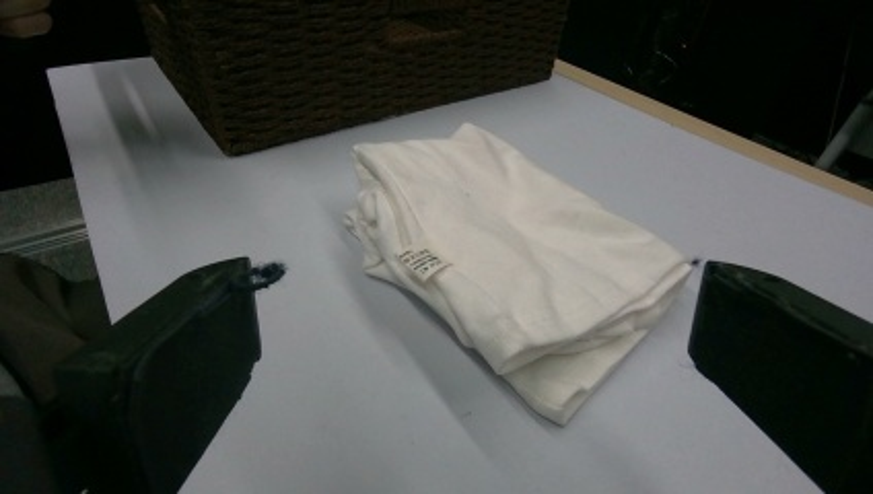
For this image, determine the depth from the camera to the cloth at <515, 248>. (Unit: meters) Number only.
0.231

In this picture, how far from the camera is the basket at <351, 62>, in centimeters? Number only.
36.5

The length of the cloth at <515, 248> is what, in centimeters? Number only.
18.9

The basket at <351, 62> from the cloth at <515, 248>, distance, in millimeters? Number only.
230

